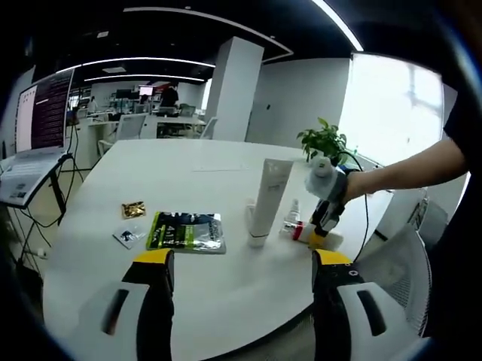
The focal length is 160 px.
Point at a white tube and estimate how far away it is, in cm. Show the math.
Location: (268, 199)
Endpoints: (256, 199), (279, 205)
Apparent span = √((279 − 256)² + (205 − 199)²) = 24 px
Physical span ≈ 4.3 cm
Depth = focal length × physical span ÷ apparent span = 160 × 4.3 ÷ 24 = 28.7 cm
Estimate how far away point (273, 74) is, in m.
3.37
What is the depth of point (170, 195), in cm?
42.6
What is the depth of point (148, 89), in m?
3.77
